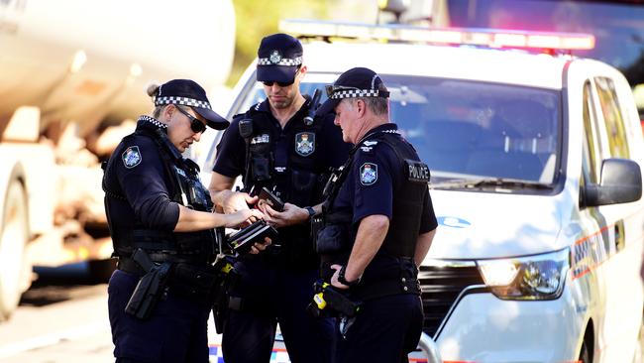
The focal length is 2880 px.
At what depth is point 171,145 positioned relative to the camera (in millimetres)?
11578

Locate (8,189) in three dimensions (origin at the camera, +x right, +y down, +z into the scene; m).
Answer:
(-2.68, 0.07, 24.69)

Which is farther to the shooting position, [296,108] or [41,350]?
[41,350]

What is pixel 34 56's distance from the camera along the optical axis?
24.4 m

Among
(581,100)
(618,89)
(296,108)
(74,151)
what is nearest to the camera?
(296,108)

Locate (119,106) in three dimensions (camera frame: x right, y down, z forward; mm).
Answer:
(-2221, -820, 31609)

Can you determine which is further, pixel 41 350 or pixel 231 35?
pixel 231 35

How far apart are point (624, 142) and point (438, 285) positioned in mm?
5566

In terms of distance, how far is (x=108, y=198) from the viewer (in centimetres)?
1169

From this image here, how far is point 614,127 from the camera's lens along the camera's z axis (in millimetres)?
18141

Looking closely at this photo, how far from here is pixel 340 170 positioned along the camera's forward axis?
38.9 ft

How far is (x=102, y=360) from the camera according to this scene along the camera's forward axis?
2067cm

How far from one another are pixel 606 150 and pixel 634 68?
14.6 m

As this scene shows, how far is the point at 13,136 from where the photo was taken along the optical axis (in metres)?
25.5

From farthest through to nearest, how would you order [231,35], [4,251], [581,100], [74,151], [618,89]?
[231,35]
[74,151]
[4,251]
[618,89]
[581,100]

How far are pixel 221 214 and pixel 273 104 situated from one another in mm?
1566

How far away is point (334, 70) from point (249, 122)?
3117mm

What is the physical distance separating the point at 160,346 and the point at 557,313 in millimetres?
2751

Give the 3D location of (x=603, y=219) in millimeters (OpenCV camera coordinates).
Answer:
(1539, 208, 15750)

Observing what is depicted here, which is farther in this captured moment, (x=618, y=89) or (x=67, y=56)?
(x=67, y=56)

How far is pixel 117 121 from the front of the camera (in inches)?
1271

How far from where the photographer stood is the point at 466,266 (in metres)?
13.5

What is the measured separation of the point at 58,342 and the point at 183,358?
432 inches
